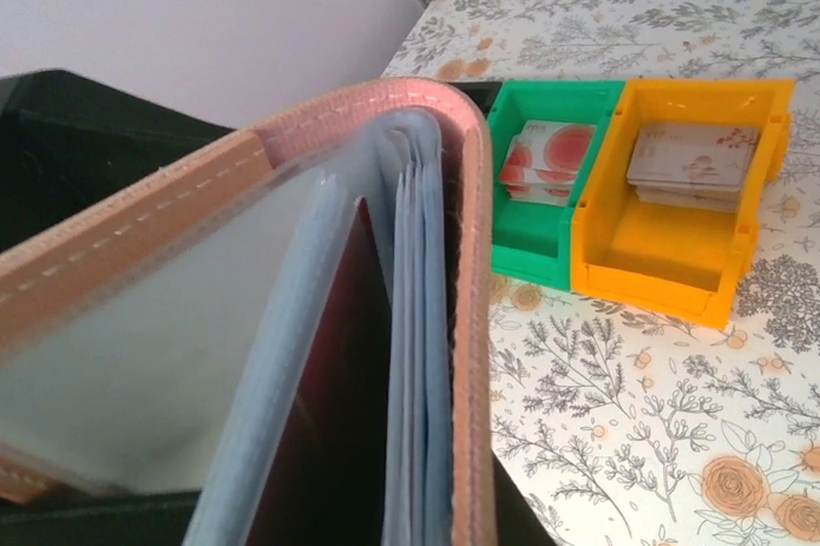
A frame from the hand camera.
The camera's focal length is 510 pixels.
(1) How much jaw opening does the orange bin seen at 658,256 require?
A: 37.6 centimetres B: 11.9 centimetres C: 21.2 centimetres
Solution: B
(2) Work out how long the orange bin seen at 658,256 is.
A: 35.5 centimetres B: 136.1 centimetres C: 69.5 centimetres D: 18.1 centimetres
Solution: D
